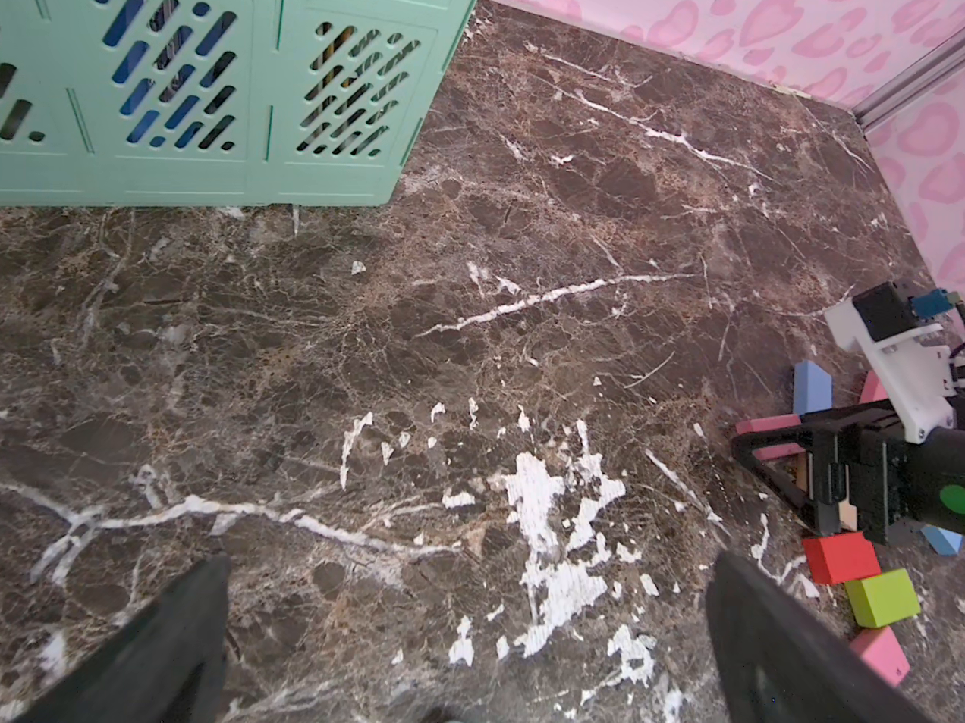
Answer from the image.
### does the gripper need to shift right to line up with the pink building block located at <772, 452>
yes

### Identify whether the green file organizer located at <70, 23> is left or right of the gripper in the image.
left

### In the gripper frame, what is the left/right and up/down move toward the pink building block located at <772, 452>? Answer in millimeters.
226 right and 182 down

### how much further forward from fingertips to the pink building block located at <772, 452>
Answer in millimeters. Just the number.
227

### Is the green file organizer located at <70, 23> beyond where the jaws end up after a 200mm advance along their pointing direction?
no

